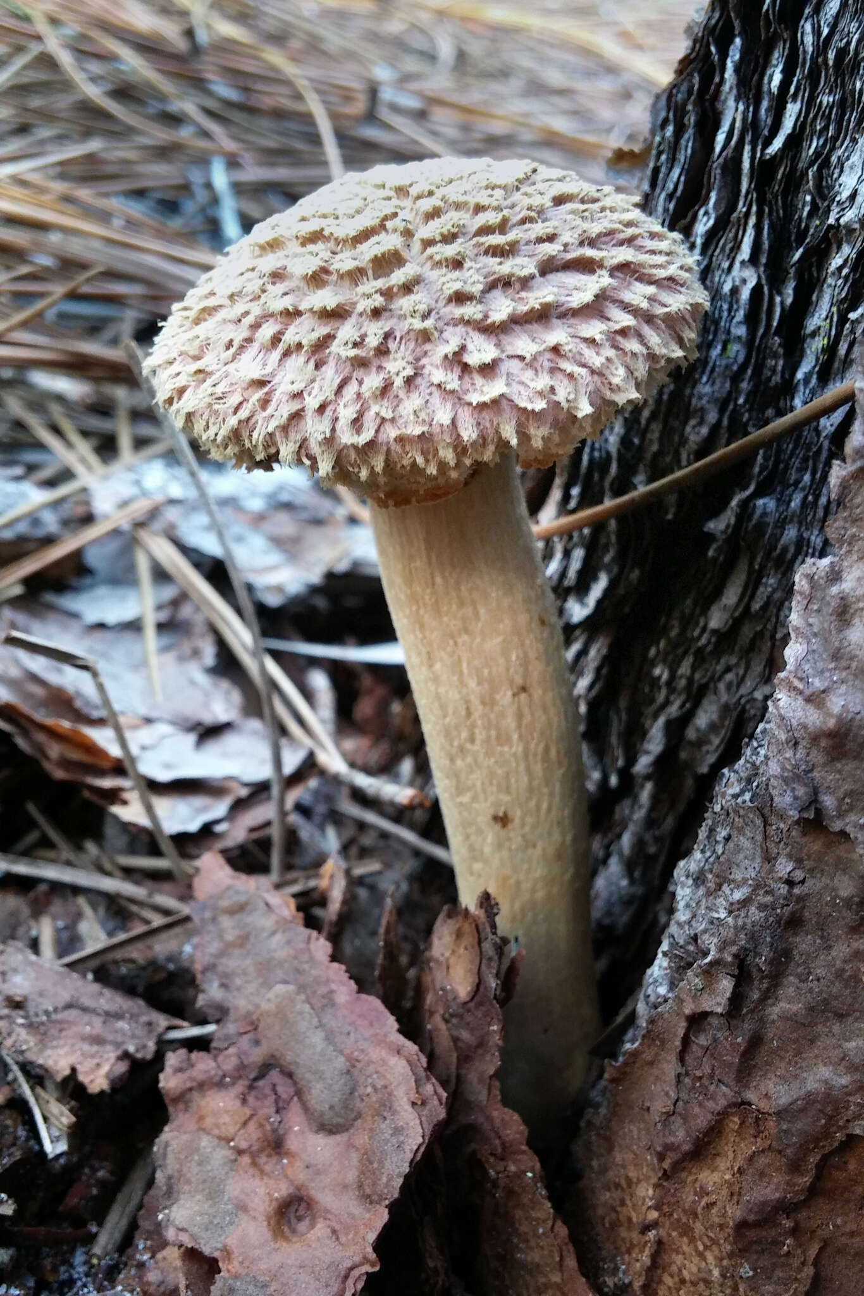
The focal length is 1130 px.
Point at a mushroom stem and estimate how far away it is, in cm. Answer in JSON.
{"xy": [501, 754], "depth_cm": 13.1}
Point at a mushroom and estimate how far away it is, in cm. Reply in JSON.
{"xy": [436, 446], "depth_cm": 10.1}
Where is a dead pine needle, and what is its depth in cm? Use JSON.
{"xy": [242, 605], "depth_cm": 15.4}
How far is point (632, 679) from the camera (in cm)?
14.9
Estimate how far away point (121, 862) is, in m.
0.16
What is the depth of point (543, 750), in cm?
13.2
